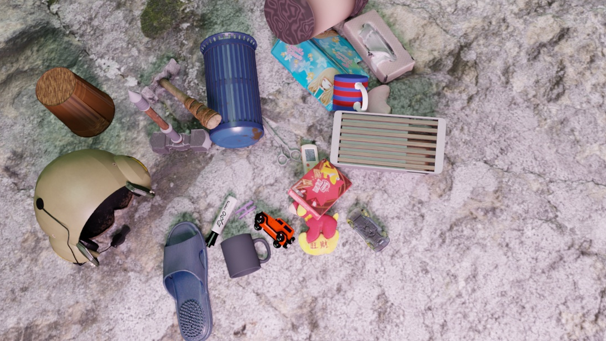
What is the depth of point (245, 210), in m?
1.177
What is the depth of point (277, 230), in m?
1.113
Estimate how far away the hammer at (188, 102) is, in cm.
120.8
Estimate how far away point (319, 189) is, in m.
1.119
